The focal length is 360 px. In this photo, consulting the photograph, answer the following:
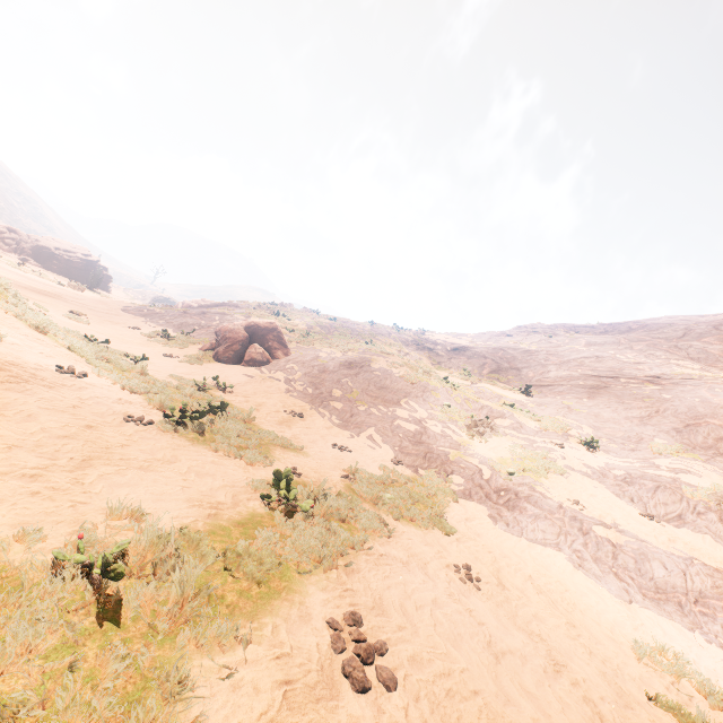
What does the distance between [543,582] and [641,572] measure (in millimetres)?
2583

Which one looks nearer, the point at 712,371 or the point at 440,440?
the point at 440,440

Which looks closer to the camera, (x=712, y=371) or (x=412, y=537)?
(x=412, y=537)

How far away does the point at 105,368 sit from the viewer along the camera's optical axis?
29.9 feet

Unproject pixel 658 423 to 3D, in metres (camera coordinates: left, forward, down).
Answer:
(-12.27, 14.95, 2.55)

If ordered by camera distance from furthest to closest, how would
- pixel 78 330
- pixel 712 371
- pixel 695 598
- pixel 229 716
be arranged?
pixel 712 371 → pixel 78 330 → pixel 695 598 → pixel 229 716

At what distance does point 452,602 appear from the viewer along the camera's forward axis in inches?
195

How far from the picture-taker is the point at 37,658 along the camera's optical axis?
2201 millimetres

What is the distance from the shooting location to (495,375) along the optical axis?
2398cm

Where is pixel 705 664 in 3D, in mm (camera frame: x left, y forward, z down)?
(-5520, 5801, 4867)

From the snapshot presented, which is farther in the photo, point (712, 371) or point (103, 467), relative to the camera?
point (712, 371)

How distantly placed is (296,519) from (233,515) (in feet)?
3.34

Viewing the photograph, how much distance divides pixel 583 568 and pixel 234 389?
38.6 feet

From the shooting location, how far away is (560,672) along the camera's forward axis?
172 inches

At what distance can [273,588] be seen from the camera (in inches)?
147

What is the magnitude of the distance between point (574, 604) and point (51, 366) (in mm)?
10821

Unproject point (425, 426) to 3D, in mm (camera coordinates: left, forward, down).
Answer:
(-2379, 13477, 2422)

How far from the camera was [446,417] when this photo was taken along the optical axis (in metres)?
14.4

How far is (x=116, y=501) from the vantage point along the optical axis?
150 inches

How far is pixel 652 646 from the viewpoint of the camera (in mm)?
5820

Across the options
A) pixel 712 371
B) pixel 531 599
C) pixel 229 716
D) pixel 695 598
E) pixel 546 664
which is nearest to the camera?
pixel 229 716

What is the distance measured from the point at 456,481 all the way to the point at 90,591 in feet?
30.2

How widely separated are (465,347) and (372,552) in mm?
26749
